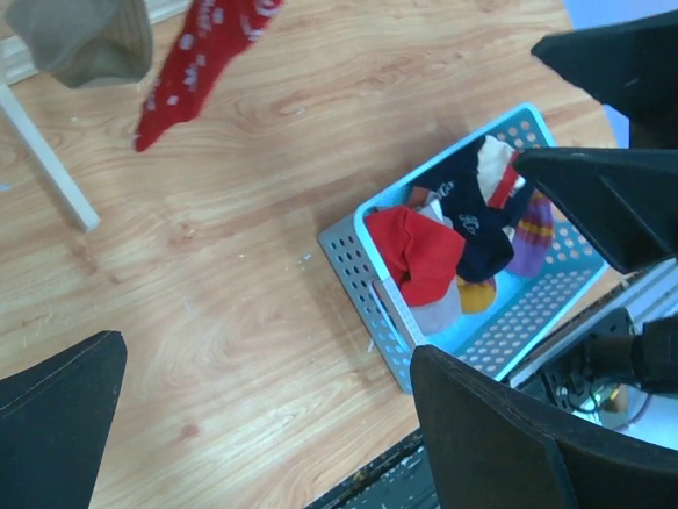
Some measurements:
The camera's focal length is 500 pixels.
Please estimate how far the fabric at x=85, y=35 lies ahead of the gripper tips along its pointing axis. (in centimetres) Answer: 21.2 cm more.
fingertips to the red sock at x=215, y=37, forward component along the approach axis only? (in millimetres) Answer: 144 mm from the fingertips.
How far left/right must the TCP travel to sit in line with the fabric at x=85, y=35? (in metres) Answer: About 0.108 m to the left.
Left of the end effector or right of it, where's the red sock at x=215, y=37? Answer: The red sock at x=215, y=37? left.
